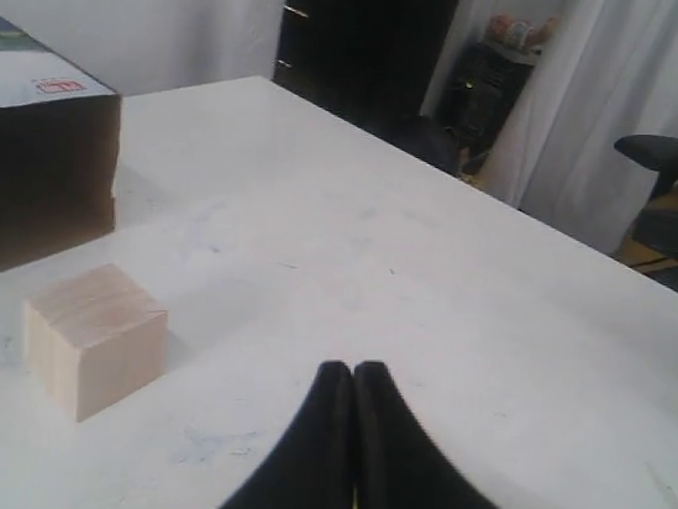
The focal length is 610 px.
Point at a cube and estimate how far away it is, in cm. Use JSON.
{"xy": [95, 329], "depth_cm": 36.1}
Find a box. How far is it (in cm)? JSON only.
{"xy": [32, 121], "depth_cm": 43.6}
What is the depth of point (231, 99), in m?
0.890
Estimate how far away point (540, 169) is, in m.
1.923
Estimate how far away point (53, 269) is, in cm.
48.7
